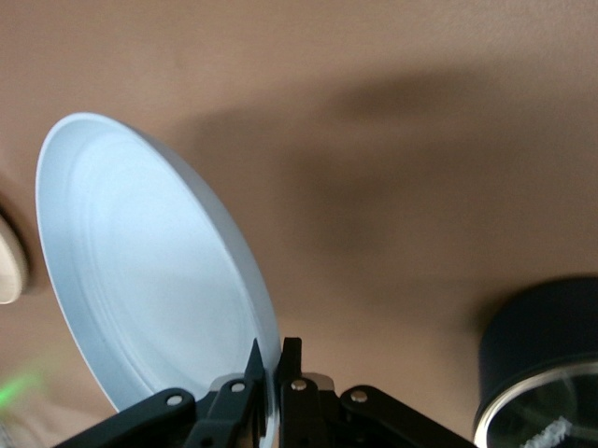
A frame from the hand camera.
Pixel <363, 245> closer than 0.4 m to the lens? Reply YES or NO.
YES
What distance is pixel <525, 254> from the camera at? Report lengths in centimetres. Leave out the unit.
26.1
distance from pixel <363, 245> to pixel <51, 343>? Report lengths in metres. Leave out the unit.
0.610
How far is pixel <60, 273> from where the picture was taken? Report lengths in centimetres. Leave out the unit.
24.3
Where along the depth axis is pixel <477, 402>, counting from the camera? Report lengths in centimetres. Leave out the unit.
33.4
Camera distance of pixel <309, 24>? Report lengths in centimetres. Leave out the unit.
25.2
